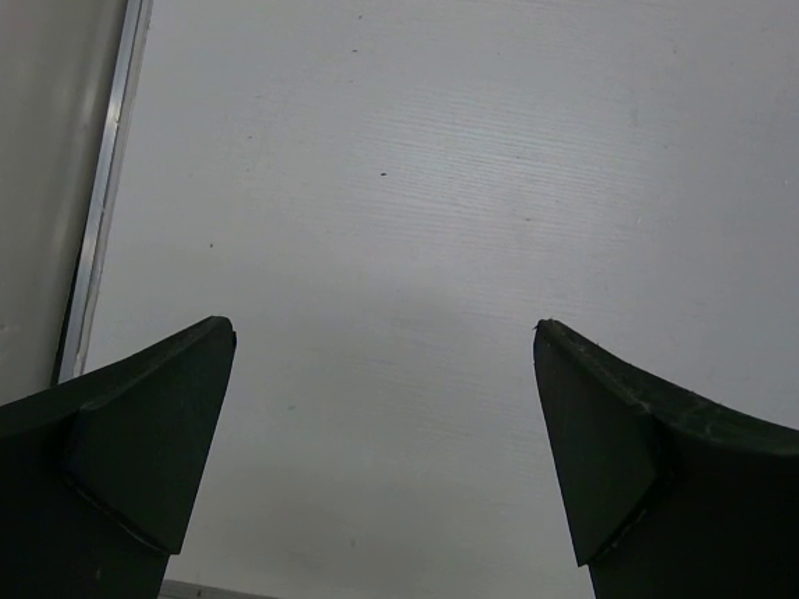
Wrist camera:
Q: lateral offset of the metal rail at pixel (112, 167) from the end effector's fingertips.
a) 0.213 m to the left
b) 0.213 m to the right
a
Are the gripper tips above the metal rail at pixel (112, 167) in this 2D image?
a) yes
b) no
b
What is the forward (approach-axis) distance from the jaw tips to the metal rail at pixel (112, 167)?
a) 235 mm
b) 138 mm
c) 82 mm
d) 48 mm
a
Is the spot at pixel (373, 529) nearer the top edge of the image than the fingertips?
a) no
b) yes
a
